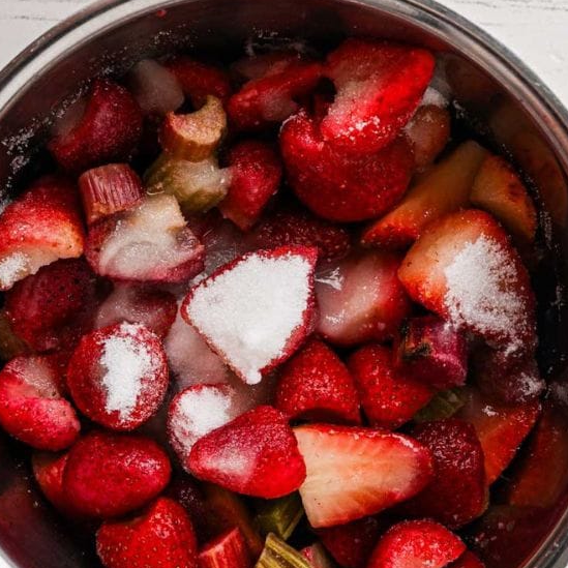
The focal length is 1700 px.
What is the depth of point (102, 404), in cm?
40.4
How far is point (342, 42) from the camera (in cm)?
41.3
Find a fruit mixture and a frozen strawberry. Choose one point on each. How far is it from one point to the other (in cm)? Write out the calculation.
Fruit mixture: pixel (268, 327), depth ~ 40.8 cm
Frozen strawberry: pixel (473, 279), depth ~ 40.8 cm
Offset in the image plane ~ 5.0 cm
Depth offset = 40.8 - 40.8 = 0.0 cm
Distance = sqrt(offset in the image plane**2 + depth offset**2) = sqrt(5.0**2 + 0.0**2) = 5.0 cm
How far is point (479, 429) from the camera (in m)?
0.42
